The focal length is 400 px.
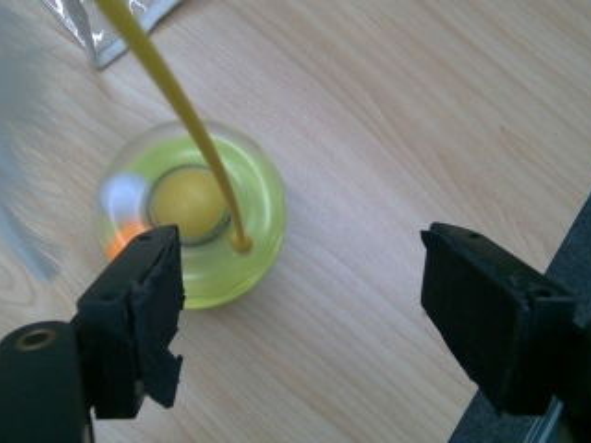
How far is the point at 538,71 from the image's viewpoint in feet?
1.06

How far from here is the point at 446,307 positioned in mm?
93

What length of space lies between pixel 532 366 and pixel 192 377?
0.570ft

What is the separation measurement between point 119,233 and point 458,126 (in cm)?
23.8

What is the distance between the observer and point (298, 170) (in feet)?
0.83

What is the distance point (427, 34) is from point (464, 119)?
0.239 feet

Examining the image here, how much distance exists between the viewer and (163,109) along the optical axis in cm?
24.1

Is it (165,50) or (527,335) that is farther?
(165,50)

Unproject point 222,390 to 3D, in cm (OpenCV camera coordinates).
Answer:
(-3.9, 8.9, 20.8)

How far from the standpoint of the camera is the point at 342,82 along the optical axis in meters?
0.28

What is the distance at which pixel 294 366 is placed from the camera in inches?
8.68

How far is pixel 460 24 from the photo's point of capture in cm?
31.9

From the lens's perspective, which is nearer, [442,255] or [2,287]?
[442,255]

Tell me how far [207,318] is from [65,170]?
0.379 ft

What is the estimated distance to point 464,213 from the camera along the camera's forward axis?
273 millimetres

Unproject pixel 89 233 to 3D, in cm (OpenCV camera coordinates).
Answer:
(-11.3, 0.7, 21.2)

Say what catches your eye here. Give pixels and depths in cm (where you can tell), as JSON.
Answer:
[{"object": "bag", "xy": [108, 28]}, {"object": "cord", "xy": [163, 83]}, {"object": "ball", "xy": [259, 215], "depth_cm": 18.7}]

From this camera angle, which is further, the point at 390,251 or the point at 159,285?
the point at 390,251
